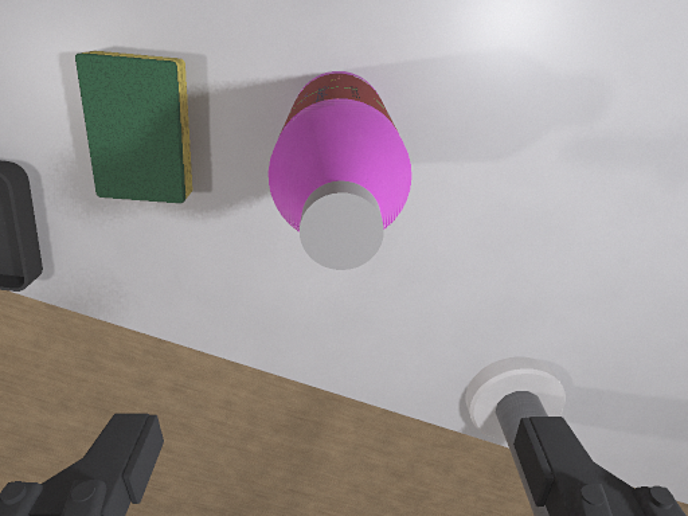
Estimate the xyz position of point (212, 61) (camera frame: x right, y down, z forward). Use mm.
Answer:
(-89, -134, 328)

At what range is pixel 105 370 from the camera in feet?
4.49

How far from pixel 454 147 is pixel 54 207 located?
31.2 cm

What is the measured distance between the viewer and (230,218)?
38.1cm

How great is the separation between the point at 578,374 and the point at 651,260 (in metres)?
0.13

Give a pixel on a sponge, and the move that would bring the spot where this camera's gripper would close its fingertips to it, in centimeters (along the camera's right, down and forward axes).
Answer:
(136, 125), offset (-13.8, -13.4, 19.4)

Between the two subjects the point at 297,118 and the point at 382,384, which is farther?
the point at 382,384

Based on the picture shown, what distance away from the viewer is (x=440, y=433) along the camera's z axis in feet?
4.93

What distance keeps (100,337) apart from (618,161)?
4.350 feet

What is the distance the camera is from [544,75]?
33.6 cm

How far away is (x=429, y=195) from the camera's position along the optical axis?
0.38 meters

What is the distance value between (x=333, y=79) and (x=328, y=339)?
233 mm

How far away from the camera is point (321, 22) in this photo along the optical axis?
1.045 feet

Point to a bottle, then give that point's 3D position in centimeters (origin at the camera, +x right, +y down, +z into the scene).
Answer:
(339, 155), at (-0.2, -4.1, 19.1)

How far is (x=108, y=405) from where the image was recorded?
142.7 cm

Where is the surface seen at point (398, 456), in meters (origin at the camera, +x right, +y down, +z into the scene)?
(0.175, 0.637, 1.546)

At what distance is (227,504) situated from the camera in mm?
1640

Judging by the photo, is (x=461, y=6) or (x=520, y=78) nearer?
(x=461, y=6)

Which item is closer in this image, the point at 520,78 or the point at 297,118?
the point at 297,118
